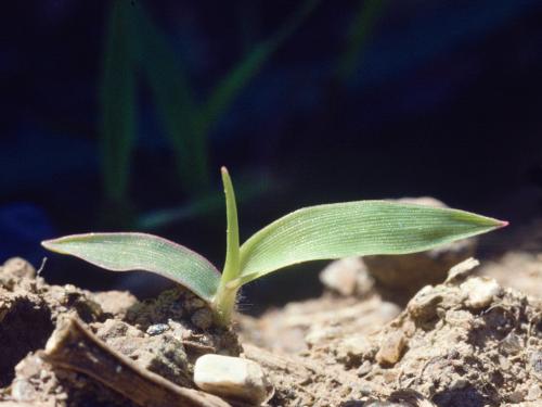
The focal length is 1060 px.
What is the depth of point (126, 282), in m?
0.130
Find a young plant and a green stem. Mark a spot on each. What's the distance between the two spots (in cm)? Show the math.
Young plant: at (280, 242), depth ≈ 9.7 cm
Green stem: at (231, 257), depth ≈ 9.6 cm
Difference across the image ≈ 0.5 cm
Depth difference = 9.7 − 9.6 = 0.1 cm
Straight-line distance = √(difference across the image² + depth difference²) = √(0.5² + 0.1²) = 0.5 cm
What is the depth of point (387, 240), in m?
0.095
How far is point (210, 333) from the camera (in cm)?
9.8
